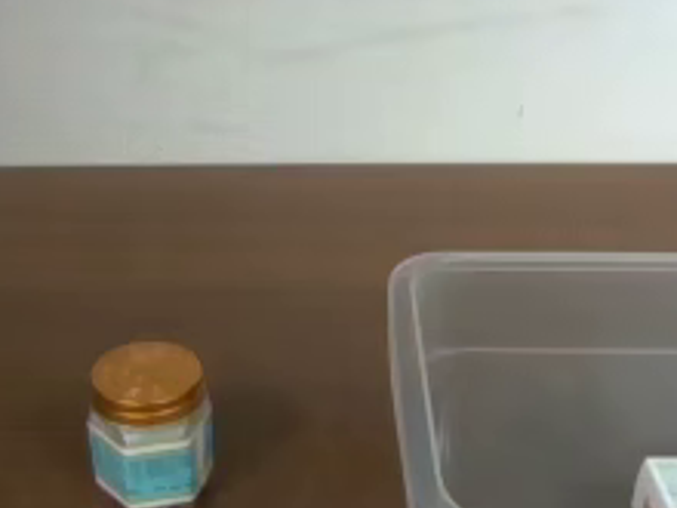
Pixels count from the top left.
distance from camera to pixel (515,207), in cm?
58.0 cm

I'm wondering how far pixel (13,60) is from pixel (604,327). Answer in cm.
40.9 cm

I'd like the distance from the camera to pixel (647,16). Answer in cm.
59.6 cm

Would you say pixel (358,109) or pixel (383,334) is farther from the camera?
Pixel (358,109)

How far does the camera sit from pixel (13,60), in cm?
58.8 cm

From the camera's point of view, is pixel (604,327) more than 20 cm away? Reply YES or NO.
YES

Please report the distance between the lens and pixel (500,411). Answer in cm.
32.9 cm

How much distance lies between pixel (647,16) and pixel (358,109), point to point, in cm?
17.3 cm

